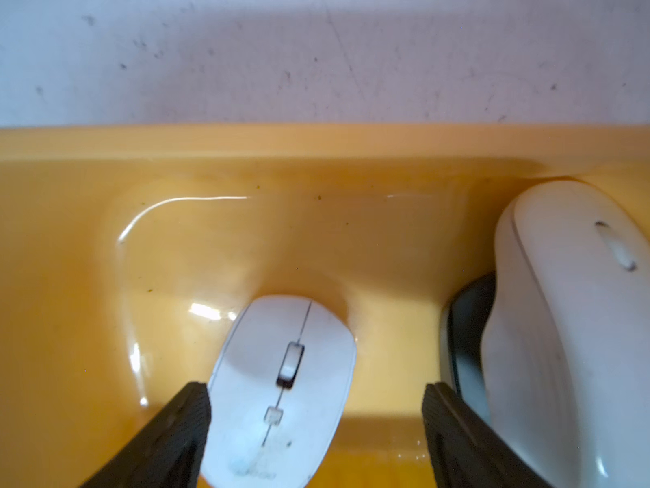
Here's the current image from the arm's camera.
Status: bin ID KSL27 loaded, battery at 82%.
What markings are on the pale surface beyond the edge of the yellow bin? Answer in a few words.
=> Dark specks and thin scratches
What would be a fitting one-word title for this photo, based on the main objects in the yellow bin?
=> Mice
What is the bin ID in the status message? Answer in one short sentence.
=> The bin ID is KSL27.
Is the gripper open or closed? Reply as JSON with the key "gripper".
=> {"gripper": "open"}
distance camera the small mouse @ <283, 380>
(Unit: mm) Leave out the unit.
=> 110
